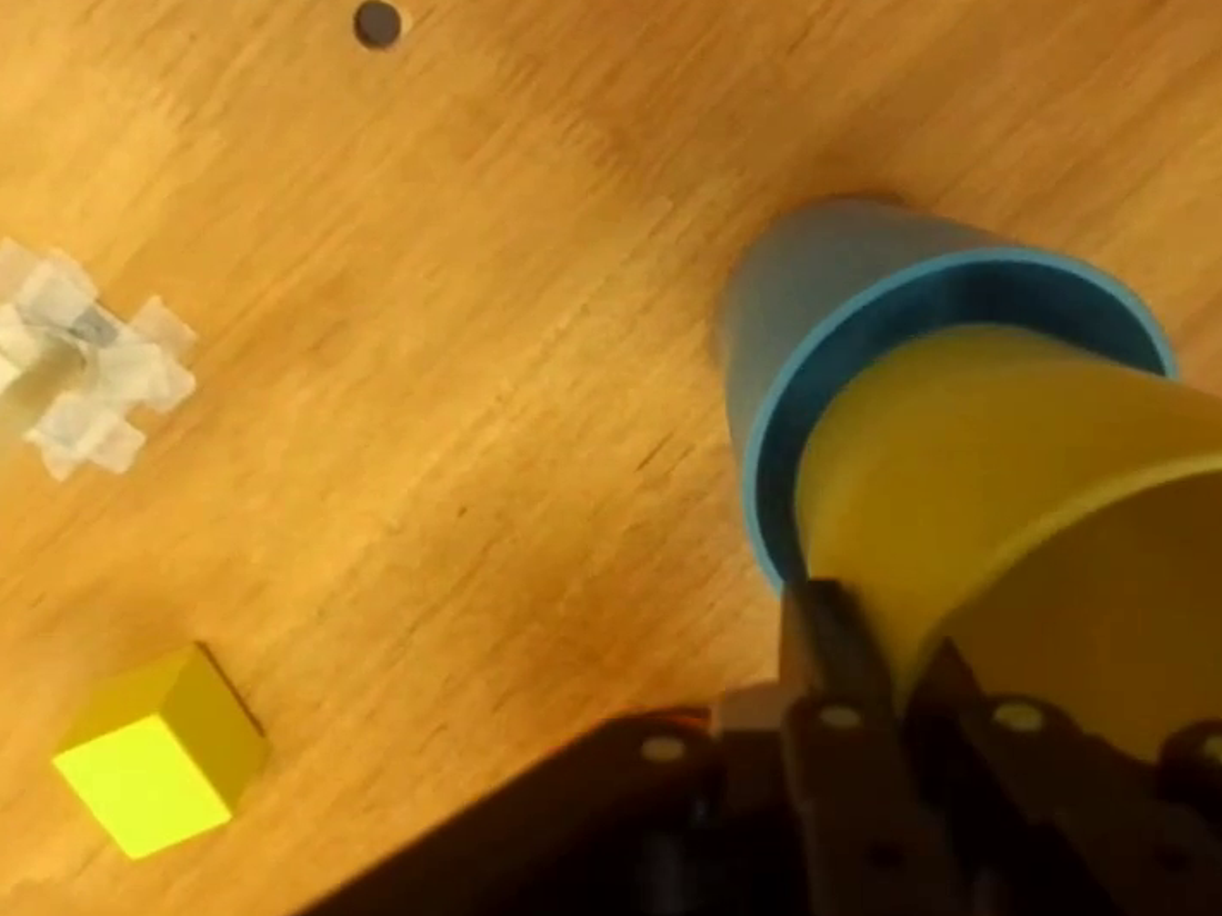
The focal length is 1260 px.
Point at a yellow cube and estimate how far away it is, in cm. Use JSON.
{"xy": [160, 758], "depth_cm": 29.0}
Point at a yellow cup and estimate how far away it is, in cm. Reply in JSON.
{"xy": [1176, 566], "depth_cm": 19.8}
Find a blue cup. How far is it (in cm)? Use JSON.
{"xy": [863, 274], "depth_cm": 20.6}
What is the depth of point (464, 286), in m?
0.28
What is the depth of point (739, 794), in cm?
12.3
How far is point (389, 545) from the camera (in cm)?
30.4
